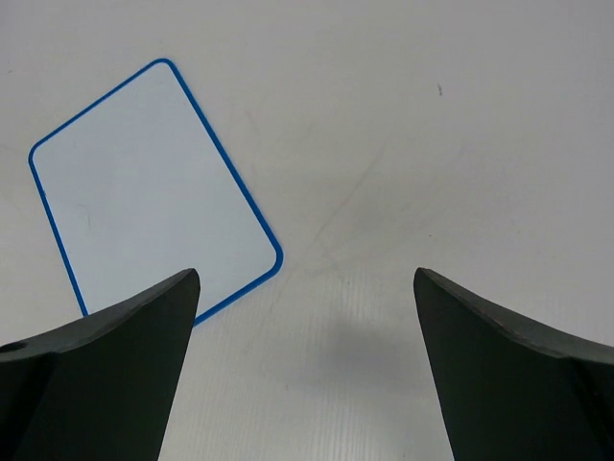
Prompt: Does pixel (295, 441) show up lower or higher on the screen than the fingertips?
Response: Lower

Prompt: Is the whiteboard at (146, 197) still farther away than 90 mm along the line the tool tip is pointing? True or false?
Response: True

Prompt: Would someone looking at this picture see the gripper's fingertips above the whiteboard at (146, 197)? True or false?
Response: False

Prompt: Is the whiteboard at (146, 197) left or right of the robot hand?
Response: Left

